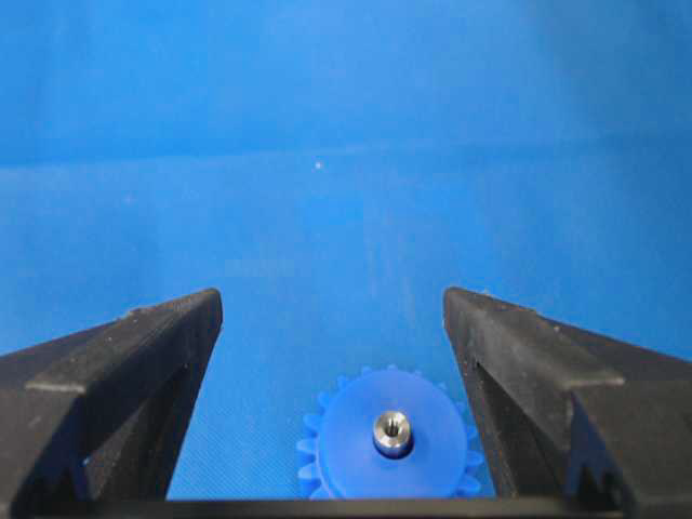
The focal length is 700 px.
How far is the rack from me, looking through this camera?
no rack in view
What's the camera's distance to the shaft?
approximately 22.2 cm
